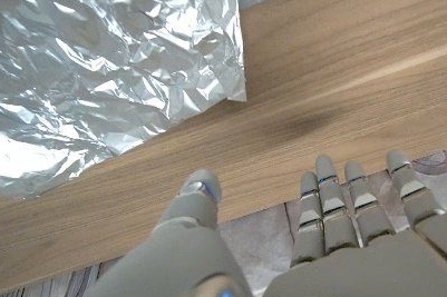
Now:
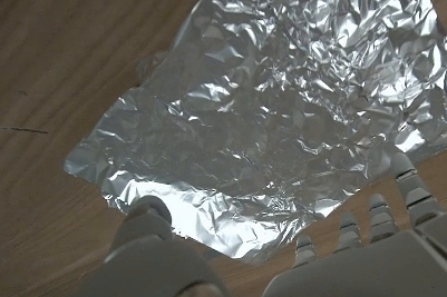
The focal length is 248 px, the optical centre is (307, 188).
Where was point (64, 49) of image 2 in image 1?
out of view
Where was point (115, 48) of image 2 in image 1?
out of view
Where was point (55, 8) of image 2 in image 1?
out of view
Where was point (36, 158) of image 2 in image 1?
out of view
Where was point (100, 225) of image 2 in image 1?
out of view
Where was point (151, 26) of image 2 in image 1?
out of view
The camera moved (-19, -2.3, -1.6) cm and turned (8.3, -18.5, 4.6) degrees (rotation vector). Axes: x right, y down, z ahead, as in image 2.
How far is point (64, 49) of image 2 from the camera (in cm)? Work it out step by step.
Match in image 1: out of view, so can't triangulate
Depth: about 14.7 cm
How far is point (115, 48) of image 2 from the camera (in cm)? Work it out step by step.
Match in image 1: out of view, so can't triangulate
Depth: about 14.9 cm
